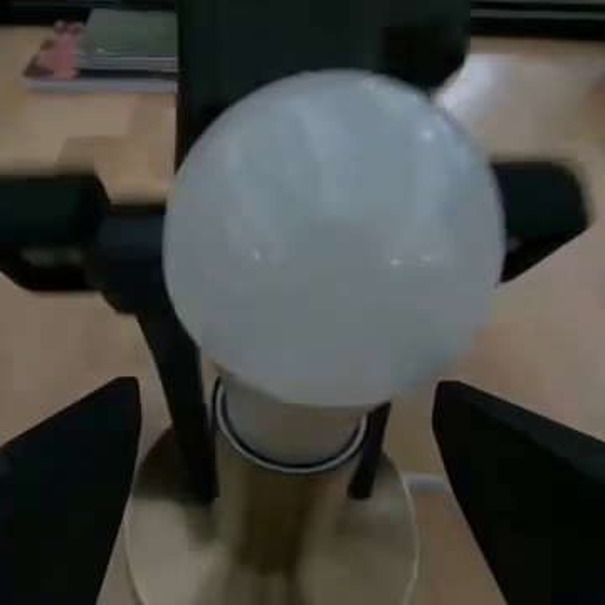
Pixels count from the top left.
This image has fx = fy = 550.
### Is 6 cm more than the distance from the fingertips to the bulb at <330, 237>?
Yes.

